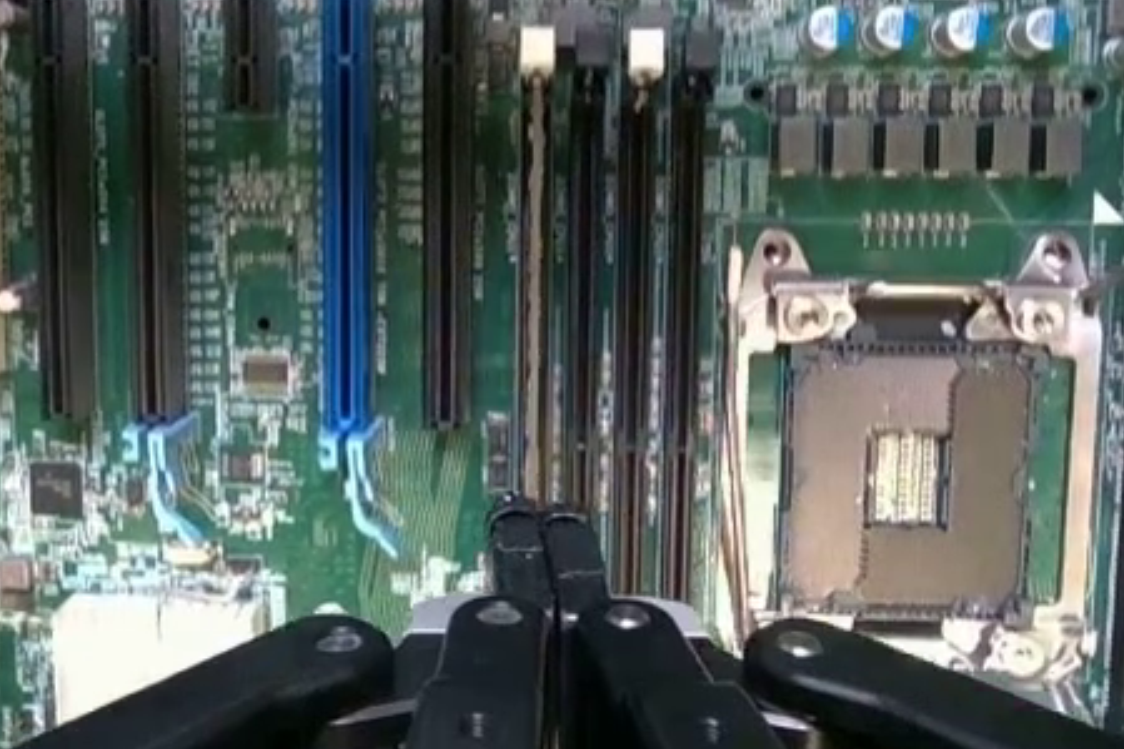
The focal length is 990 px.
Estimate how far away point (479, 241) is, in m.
0.206
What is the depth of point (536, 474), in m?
0.209
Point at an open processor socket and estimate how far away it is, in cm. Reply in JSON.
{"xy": [904, 469], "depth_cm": 20.3}
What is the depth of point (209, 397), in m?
0.214
